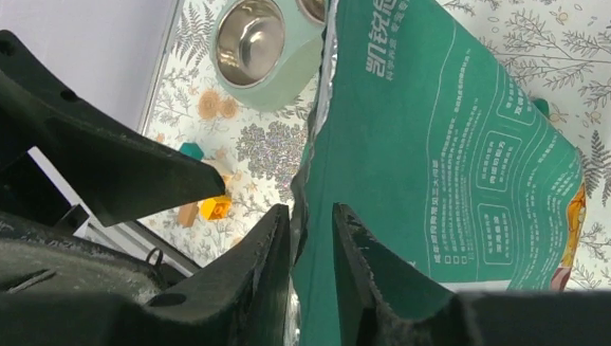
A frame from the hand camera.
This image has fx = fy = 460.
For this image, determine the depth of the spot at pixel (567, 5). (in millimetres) 423 mm.
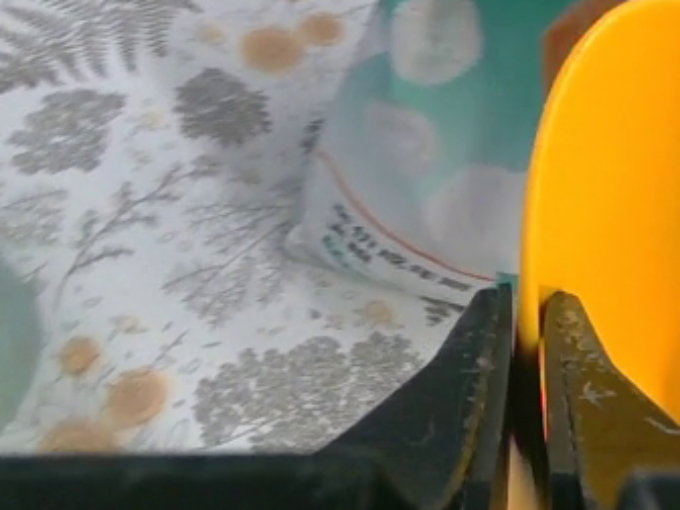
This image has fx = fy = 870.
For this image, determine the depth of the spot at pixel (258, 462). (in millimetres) 37 mm.
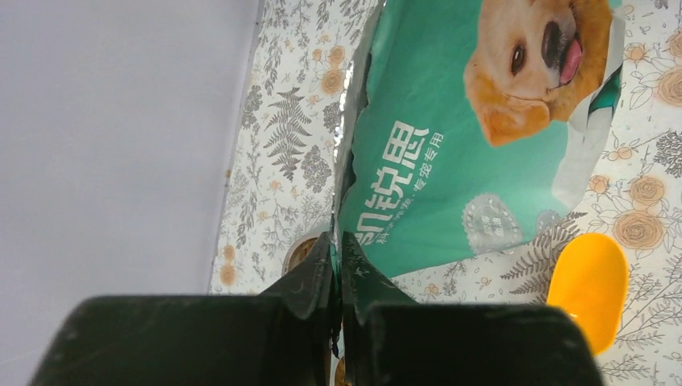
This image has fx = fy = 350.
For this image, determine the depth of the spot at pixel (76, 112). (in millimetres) 442 mm.
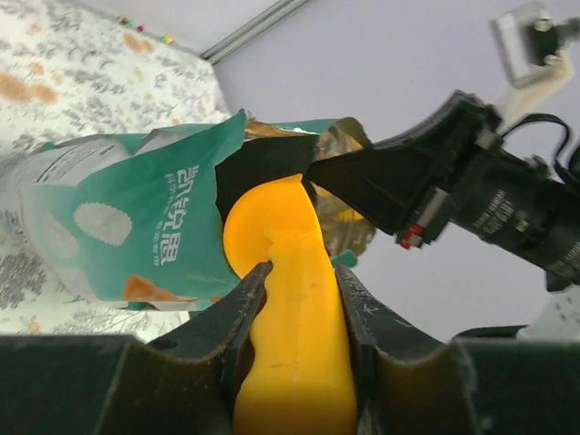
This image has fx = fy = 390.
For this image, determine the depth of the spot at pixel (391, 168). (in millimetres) 265 mm.
